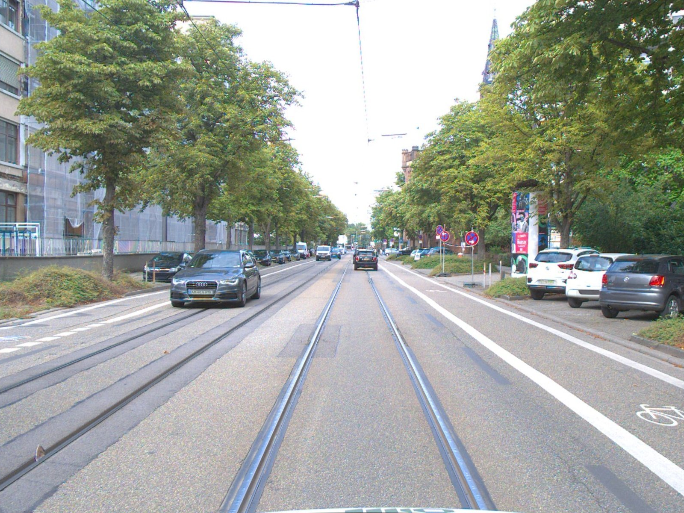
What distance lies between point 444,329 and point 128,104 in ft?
48.8

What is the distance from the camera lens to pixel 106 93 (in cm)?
2164

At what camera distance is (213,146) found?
35.1 m

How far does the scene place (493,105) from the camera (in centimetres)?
2721

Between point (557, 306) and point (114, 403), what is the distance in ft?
49.7

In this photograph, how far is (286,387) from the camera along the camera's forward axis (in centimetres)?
762

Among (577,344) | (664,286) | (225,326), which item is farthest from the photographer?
(664,286)

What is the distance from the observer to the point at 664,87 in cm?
1719

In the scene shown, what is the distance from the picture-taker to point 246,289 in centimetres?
1823

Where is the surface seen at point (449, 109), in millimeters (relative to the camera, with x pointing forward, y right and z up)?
(44706, 7018, 9150)

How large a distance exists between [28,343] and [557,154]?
19.3 metres

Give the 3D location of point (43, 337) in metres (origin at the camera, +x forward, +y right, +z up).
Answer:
(12.31, -5.24, -1.37)

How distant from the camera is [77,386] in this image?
7.68m

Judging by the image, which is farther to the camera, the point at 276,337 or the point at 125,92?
the point at 125,92

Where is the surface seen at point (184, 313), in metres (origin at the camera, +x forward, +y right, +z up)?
(16.31, -3.70, -1.28)

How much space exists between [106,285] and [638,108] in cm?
1657

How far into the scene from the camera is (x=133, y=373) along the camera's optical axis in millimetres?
8395

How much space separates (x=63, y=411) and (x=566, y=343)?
27.4 ft

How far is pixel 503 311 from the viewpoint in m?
18.1

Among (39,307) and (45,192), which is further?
(45,192)

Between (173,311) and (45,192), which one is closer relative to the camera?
(173,311)

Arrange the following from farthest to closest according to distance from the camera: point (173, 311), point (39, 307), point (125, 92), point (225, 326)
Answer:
point (125, 92), point (39, 307), point (173, 311), point (225, 326)

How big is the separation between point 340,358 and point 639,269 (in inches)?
410
